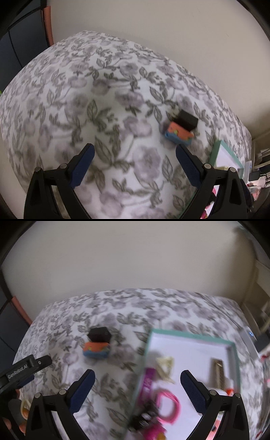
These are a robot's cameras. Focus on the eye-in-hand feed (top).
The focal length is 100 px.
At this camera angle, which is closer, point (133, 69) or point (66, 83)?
point (66, 83)

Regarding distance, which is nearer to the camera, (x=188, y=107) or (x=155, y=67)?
(x=188, y=107)

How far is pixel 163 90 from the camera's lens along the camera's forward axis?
289 mm

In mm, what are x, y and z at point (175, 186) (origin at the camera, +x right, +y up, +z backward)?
(93, -160, -178)

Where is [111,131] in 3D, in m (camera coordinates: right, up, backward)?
(-0.049, -0.032, -0.213)

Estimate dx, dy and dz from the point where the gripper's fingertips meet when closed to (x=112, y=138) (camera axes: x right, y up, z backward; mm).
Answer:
(-46, -12, -76)

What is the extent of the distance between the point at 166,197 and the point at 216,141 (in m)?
0.21

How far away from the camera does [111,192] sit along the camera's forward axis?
157 mm

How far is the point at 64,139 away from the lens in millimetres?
183

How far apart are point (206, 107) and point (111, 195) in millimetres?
378

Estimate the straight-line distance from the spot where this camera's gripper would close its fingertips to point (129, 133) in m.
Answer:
0.09

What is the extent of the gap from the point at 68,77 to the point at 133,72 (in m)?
0.20

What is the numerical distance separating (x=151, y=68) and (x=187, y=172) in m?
0.33

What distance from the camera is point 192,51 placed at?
1.036 ft

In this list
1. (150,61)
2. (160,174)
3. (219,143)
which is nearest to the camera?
(160,174)

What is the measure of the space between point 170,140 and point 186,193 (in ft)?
0.48

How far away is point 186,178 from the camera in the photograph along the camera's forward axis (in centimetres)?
18.9

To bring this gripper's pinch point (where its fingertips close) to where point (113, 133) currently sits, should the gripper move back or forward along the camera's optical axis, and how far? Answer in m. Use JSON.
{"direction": "forward", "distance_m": 0.080}

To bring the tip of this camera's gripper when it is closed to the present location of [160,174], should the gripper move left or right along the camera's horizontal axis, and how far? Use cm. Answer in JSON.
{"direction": "right", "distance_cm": 5.4}

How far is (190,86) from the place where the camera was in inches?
12.76

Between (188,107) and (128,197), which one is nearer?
(128,197)

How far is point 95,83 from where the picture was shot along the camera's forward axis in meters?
0.26

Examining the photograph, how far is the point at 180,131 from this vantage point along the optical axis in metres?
0.22

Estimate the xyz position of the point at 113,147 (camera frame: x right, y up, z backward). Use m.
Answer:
(-0.042, -0.063, -0.199)

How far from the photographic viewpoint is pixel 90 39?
38.2cm

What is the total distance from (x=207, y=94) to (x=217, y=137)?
0.17m

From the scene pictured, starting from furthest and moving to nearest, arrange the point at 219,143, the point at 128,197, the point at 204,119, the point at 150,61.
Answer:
1. the point at 150,61
2. the point at 204,119
3. the point at 219,143
4. the point at 128,197
